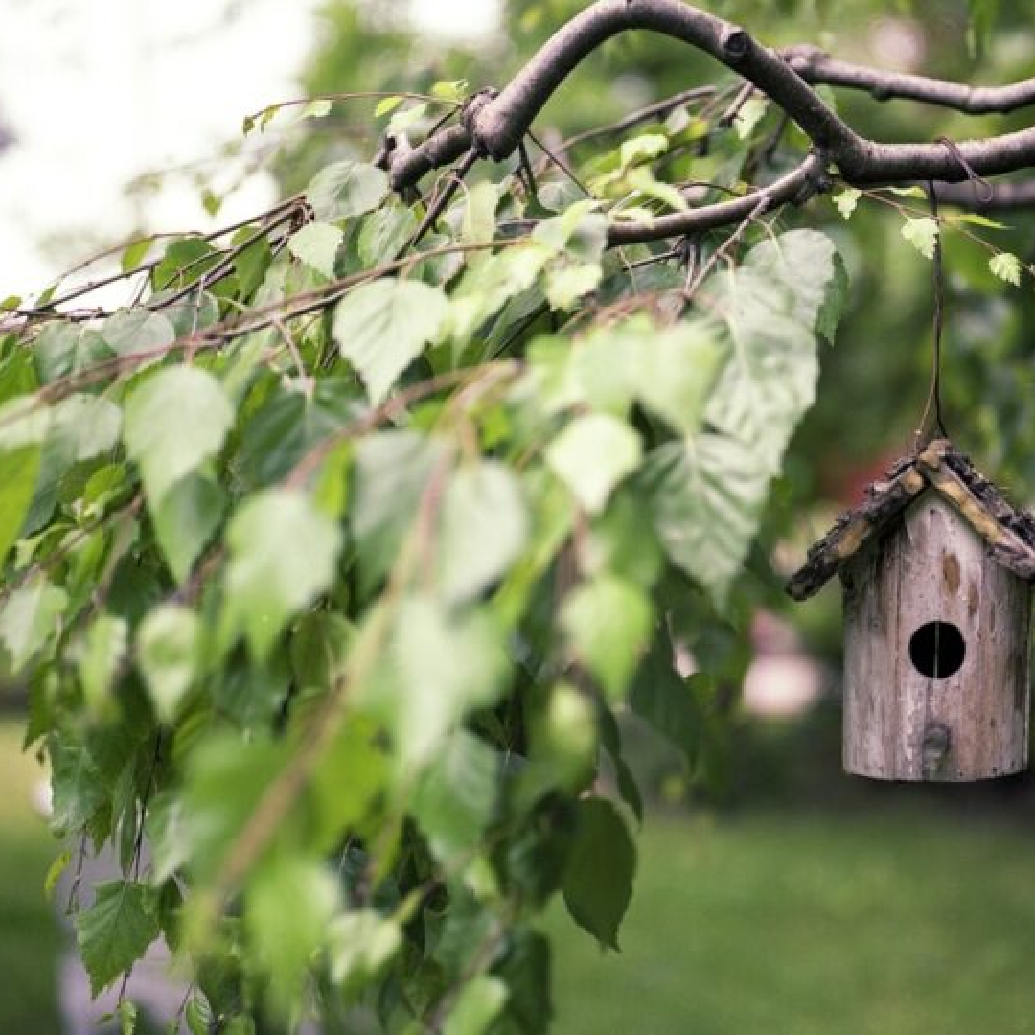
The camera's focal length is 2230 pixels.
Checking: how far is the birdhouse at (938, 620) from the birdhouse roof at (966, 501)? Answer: about 0.07 m
